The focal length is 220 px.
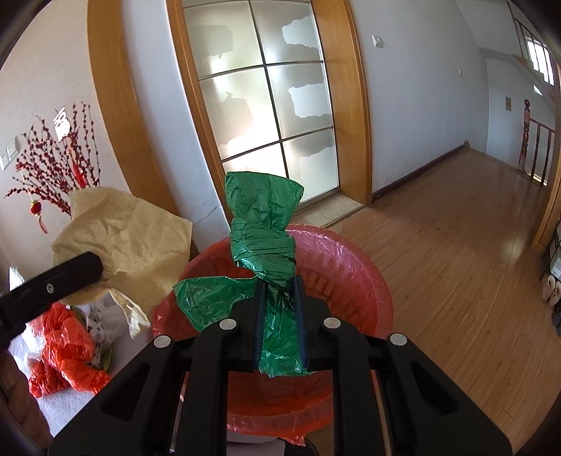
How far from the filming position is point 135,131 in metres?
0.644

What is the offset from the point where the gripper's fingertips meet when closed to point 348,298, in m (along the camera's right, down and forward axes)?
(0.098, 0.065, 0.162)

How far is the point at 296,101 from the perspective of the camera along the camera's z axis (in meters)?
1.224

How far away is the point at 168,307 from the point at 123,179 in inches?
29.90

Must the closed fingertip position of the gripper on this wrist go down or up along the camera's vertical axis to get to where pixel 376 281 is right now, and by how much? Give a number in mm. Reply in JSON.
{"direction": "down", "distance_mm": 22}

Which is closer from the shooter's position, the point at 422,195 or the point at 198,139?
the point at 198,139

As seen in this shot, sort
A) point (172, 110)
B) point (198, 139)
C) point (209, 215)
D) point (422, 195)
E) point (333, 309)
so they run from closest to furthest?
point (333, 309)
point (172, 110)
point (198, 139)
point (209, 215)
point (422, 195)

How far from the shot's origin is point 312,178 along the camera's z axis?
1.564 meters

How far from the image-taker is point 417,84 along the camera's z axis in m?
1.252

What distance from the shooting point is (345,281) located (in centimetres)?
28.6

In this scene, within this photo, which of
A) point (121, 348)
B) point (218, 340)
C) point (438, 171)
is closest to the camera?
point (218, 340)

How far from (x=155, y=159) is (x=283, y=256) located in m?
0.860

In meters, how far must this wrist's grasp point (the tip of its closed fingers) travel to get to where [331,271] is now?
0.200

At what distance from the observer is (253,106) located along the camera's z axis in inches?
44.04

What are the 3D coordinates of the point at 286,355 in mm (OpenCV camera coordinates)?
(4, 72, 108)

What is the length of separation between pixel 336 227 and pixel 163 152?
3.651ft

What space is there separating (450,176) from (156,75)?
2517 millimetres

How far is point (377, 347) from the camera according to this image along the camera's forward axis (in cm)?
6.6

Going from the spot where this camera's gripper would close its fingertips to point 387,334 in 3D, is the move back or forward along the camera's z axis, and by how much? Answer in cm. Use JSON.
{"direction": "forward", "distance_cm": 3.7}

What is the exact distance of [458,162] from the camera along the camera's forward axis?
1934mm

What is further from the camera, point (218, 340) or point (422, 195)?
point (422, 195)

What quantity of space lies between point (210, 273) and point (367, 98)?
4.407ft

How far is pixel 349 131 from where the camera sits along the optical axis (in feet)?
4.347

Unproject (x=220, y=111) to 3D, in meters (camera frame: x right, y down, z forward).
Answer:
(-0.330, -0.643, 1.043)

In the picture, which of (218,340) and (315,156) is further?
(315,156)

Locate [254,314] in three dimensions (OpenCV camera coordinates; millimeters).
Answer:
(-11, 36, 87)

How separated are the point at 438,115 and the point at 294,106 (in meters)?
1.641
